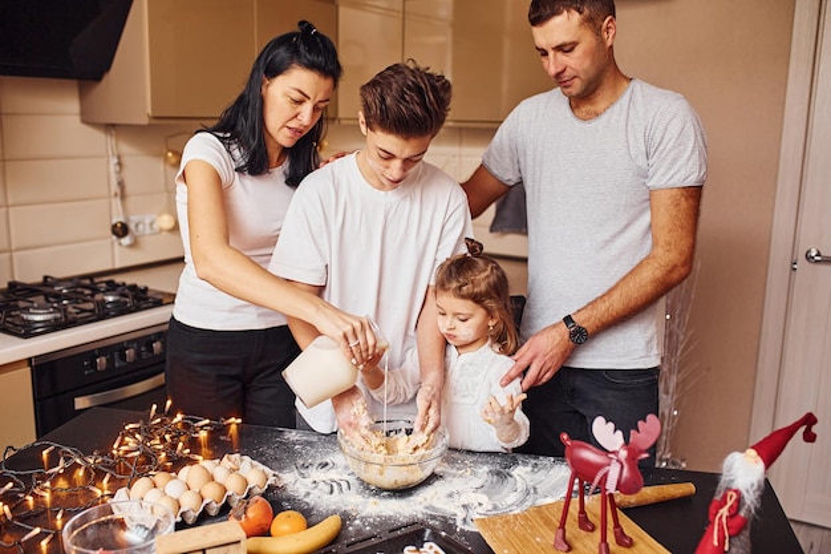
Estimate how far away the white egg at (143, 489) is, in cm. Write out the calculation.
Edge pixels: (130, 498), (151, 478)
Actual size ~ 4.6 cm
Size in the image = sqrt((151 - 130)**2 + (498 - 478)**2) = 29 px
Focal length ~ 770 px
Distance from the camera = focal length * actual size / size in the image = 770 * 4.6 / 29 = 122.1 cm
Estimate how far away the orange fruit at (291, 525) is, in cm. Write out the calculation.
Edge pixels: (269, 530), (307, 521)
Actual size ~ 5.8 cm
Size in the image = sqrt((307 - 269)**2 + (530 - 521)**2) = 39 px
Distance from the camera = focal length * actual size / size in the image = 770 * 5.8 / 39 = 114.5 cm
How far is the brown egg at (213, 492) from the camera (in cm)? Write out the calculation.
Edge pixels: (199, 492), (226, 492)
Actual size ~ 4.2 cm
Size in the image = 226 - 199 = 27 px
Distance from the camera = focal length * actual size / size in the image = 770 * 4.2 / 27 = 119.8 cm
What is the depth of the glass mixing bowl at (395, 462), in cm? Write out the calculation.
Edge pixels: (340, 449), (446, 449)
Actual size ~ 18.0 cm
Size in the image = 446 - 340 = 106 px
Distance from the camera = focal length * actual size / size in the image = 770 * 18.0 / 106 = 130.8 cm
